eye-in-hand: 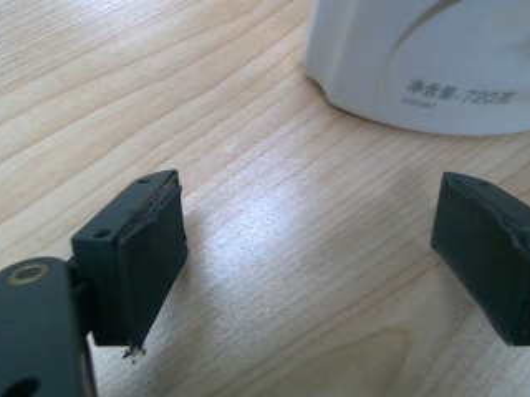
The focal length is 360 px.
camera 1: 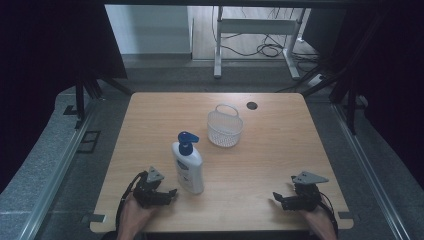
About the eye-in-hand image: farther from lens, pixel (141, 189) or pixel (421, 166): pixel (421, 166)
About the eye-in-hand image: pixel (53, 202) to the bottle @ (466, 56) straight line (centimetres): 12.5
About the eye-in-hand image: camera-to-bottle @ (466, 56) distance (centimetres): 8.6
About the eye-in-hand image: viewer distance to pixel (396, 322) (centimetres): 9.9
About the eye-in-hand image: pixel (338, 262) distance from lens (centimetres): 10.5
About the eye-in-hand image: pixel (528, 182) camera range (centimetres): 11.3
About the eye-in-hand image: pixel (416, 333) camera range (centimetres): 9.7
